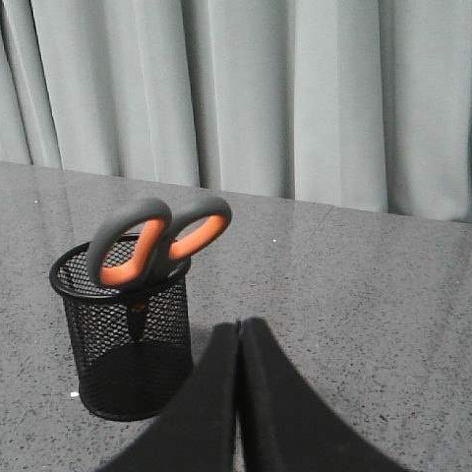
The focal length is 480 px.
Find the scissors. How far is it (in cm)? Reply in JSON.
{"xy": [158, 253], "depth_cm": 26.1}
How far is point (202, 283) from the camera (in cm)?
47.2
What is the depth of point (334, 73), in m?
0.607
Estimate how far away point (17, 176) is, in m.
0.812
